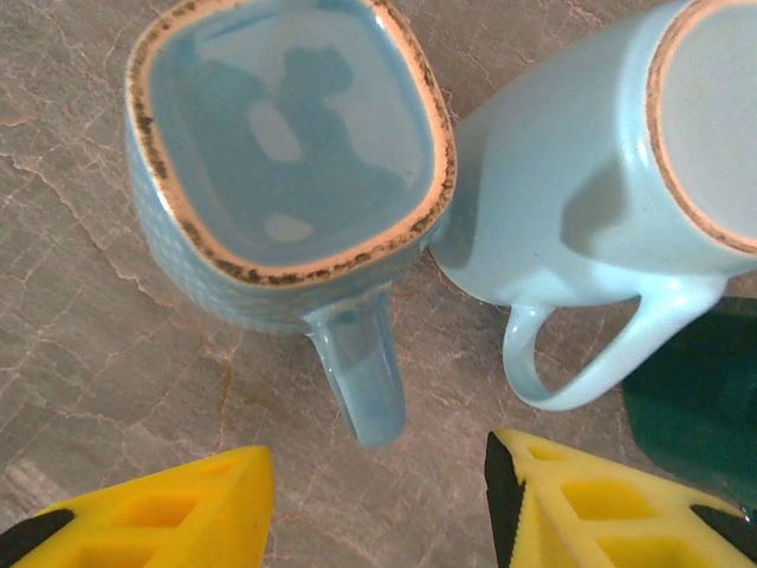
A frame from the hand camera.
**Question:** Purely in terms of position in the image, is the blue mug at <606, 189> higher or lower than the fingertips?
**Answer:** higher

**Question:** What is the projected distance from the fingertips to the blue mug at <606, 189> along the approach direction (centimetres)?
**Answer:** 3 centimetres

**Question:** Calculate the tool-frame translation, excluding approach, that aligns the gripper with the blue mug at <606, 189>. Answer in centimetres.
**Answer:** right: 5 centimetres, up: 5 centimetres

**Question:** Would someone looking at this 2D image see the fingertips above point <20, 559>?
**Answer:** yes

